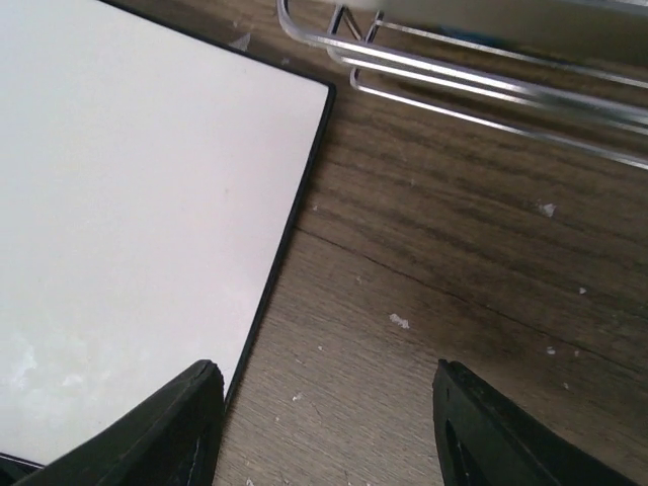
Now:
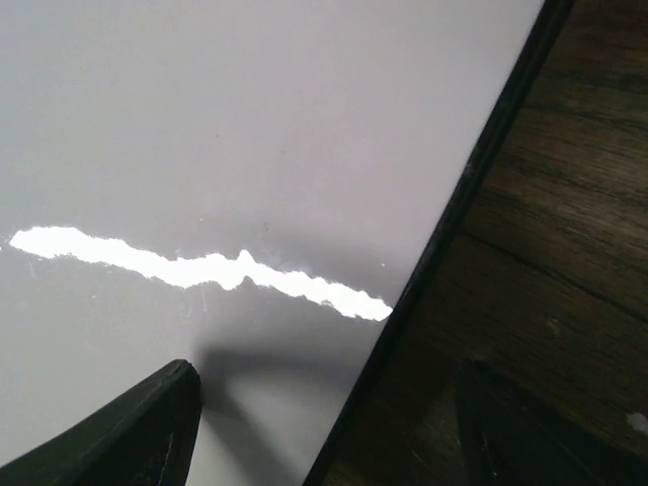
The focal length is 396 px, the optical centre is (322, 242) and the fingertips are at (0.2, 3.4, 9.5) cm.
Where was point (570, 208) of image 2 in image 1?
[363, 219]
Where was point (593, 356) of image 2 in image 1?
[376, 291]
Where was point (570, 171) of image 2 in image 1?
[362, 200]
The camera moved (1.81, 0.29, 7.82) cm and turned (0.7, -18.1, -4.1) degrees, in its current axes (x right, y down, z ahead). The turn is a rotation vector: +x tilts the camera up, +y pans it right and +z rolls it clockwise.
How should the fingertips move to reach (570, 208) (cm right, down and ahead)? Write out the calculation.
Match in image 1: (363, 219)
Lens distortion: small
Without the rotation = (363, 219) rotated by (-0.7, 18.1, 4.1) degrees = (500, 230)
Parallax in x = 500 - 570 = -70 px
Pixels from centre = 500 - 322 = 178 px
Depth = (focal length * move right - pixels from centre * move ahead) / parallax = (396 * 1.81 - 178 * 7.82) / (-70) = (716.76 - 1391.96) / (-70) = -675.2 / (-70) = 9.6 cm
Right of the camera = (x - centre x) * depth / focal length = (570 - 322) * 9.6 / 396 = 6.0 cm
Down from the camera = (y - centre y) * depth / focal length = (208 - 242) * 9.6 / 396 = -0.8 cm
From the fingertips = (right, down, depth) - fingertips = (6.0, -0.8, 9.6) - (0.2, 3.4, 9.5) = (5.8, -4.2, 0.1) cm
Is that point where the fingertips would close? no
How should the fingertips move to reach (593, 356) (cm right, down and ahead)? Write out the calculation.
Match in image 1: (376, 291)
Lens distortion: small
Without the rotation = (376, 291) rotated by (-0.7, 18.1, 4.1) degrees = (510, 310)
Parallax in x = 510 - 593 = -83 px
Pixels from centre = 510 - 322 = 188 px
Depth = (focal length * move right - pixels from centre * move ahead) / parallax = (396 * 1.81 - 188 * 7.82) / (-83) = (716.76 - 1470.16) / (-83) = -753.4 / (-83) = 9.1 cm
Right of the camera = (x - centre x) * depth / focal length = (593 - 322) * 9.1 / 396 = 6.2 cm
Down from the camera = (y - centre y) * depth / focal length = (356 - 242) * 9.1 / 396 = 2.6 cm
From the fingertips = (right, down, depth) - fingertips = (6.2, 2.6, 9.1) - (0.2, 3.4, 9.5) = (6.0, -0.8, -0.4) cm
Is that point where the fingertips would close? no
